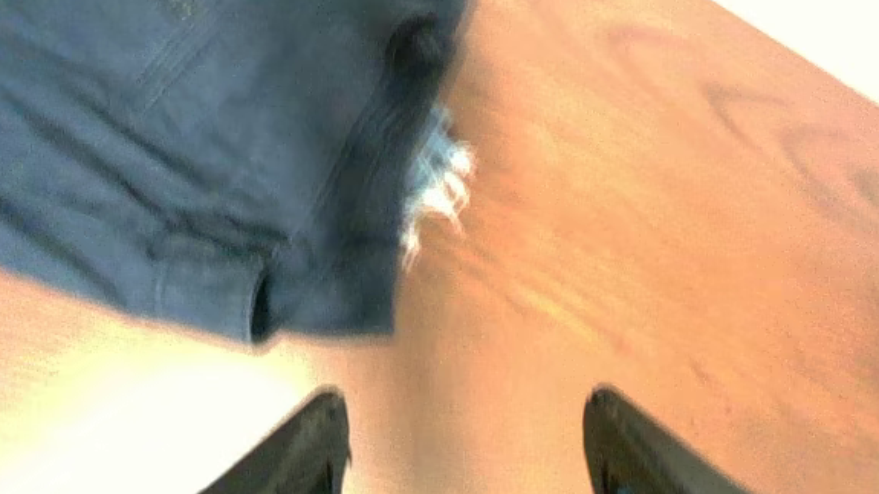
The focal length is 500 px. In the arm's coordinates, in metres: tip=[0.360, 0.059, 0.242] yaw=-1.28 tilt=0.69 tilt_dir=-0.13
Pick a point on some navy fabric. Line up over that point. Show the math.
Navy fabric: at (207, 92)
Spot straight below the gripper: (344, 346)
Error right in the image ≈ -0.084 m
Error up in the image ≈ 0.135 m
Image right, in the arm's axes = (cos(yaw), sin(yaw)) = (cos(-1.28), sin(-1.28)) = (0.287, -0.958)
Image up, in the arm's axes = (-sin(yaw), cos(yaw)) = (0.958, 0.287)
Move = error right × image right + error up × image up = -0.084 × (0.287, -0.958) + 0.135 × (0.958, 0.287) = (0.105, 0.119) m
Goal = tip + move = (0.360, 0.059) + (0.105, 0.119) = (0.465, 0.178) m
Length of the move = √(0.105² + 0.119²) = 0.159 m
Already lined up (within 0.02 m)? 0.159 ≥ 0.02, so no
